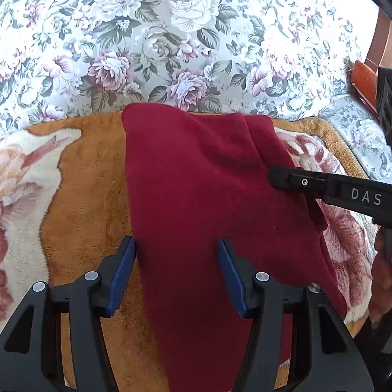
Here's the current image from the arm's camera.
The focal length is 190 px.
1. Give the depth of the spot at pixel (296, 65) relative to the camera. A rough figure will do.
33 centimetres
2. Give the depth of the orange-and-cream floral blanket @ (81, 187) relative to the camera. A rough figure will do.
19 centimetres
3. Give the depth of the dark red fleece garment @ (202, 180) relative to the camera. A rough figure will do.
14 centimetres
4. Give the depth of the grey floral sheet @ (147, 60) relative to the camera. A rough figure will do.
26 centimetres
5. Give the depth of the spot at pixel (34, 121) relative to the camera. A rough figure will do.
25 centimetres
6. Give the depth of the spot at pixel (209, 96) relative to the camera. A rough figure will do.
34 centimetres
